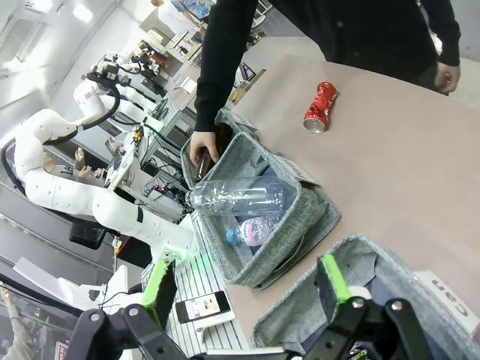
Does the red can at <319, 107> measure less than 10 cm from side to side? Reply YES or NO.
YES
